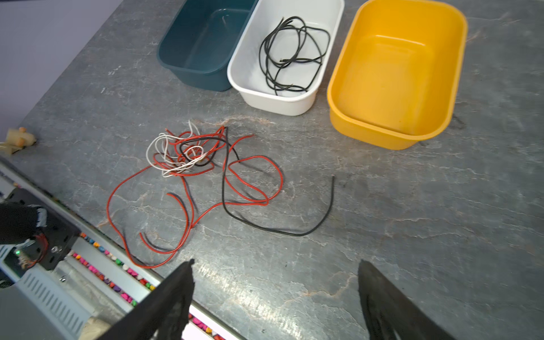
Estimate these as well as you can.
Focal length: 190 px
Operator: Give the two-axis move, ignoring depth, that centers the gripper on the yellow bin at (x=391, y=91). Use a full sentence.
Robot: In the plane at right angles to the fingers, the tool must move to align with the yellow bin by 213 millimeters right and 42 millimeters up.
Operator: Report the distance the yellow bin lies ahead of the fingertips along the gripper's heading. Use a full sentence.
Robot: To be level with the yellow bin, the gripper must still advance 294 millimeters.
